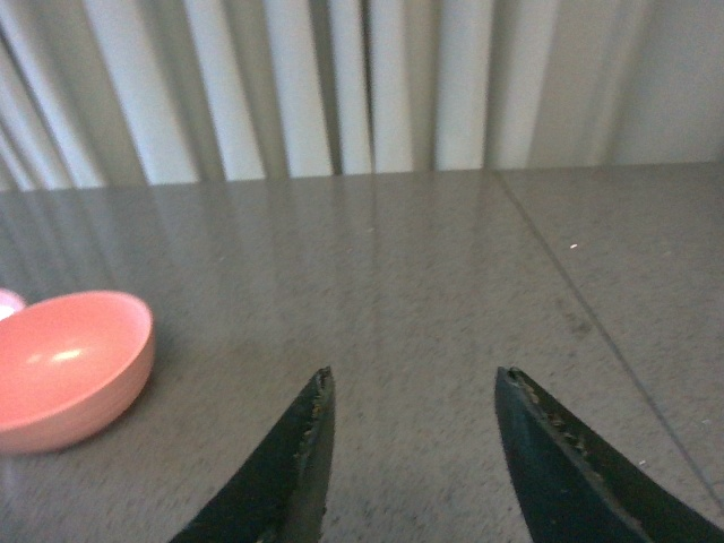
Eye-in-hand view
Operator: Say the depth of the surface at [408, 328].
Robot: around 0.390 m
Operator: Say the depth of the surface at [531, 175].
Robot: around 0.672 m
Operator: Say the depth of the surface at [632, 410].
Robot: around 0.308 m
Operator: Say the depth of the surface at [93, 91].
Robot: around 0.656 m
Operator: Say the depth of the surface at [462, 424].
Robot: around 0.302 m
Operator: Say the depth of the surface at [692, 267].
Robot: around 0.454 m
